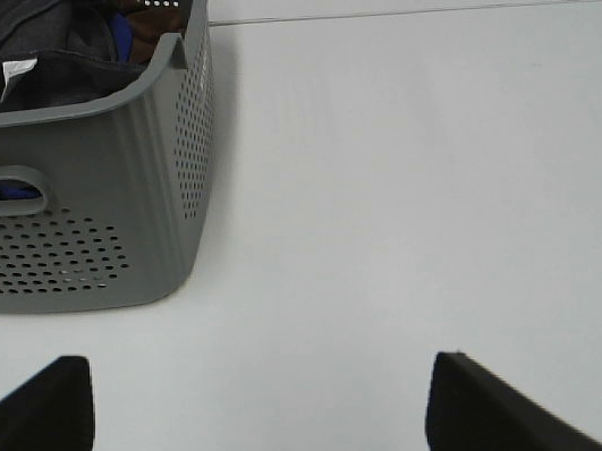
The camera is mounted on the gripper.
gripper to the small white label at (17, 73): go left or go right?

left

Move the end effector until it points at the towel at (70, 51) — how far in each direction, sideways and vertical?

left by 13.6 cm; up by 6.0 cm

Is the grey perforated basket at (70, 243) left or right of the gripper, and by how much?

left by 11.6 cm

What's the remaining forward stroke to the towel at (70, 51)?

approx. 34.7 cm

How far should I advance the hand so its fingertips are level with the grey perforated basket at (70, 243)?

approx. 23.2 cm

